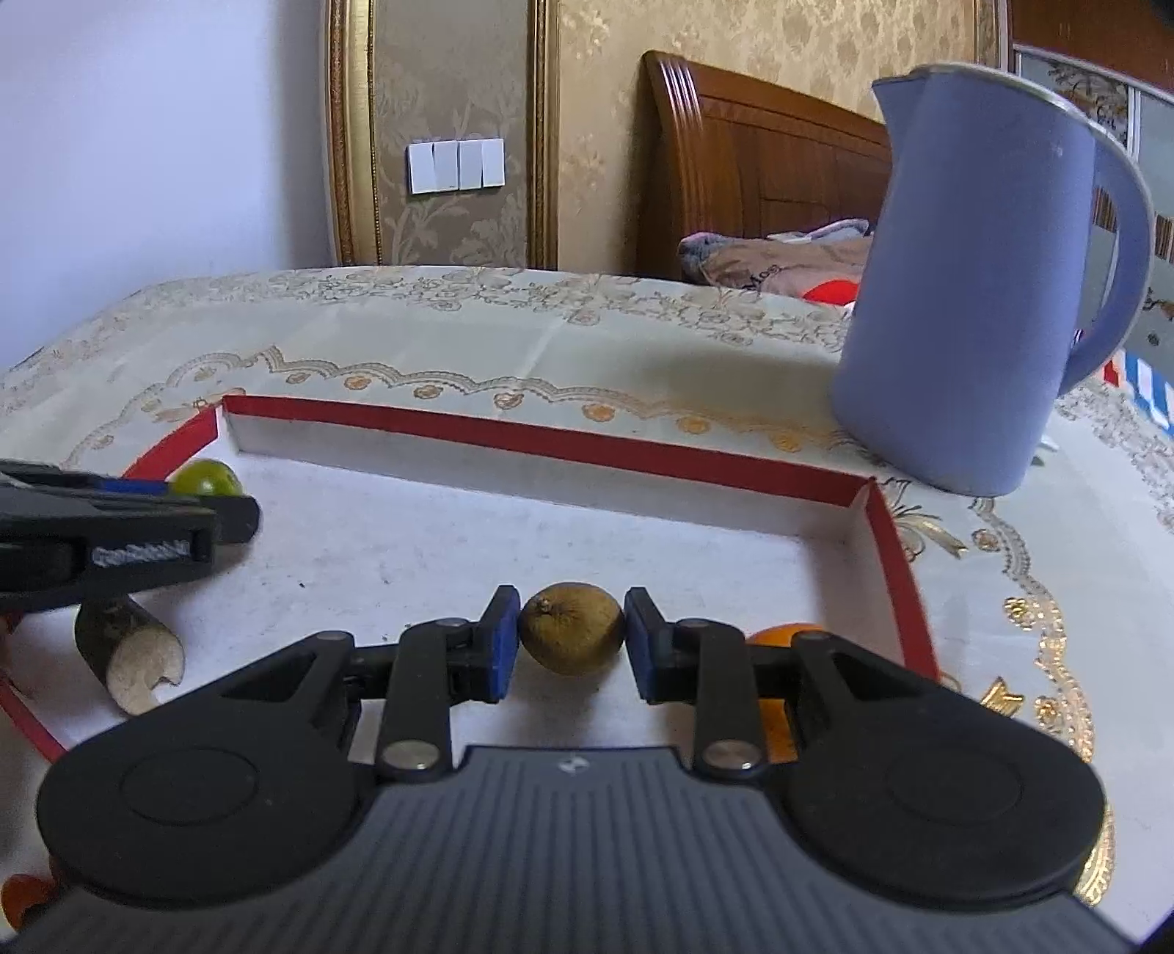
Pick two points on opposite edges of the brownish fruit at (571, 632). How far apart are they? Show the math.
True size ≈ 2.5 cm
Endpoints: (571, 581), (571, 676)
Size in pixels = 676 − 581 = 95 px
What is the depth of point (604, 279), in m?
0.526
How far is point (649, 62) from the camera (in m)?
0.913
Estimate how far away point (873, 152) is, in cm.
129.6
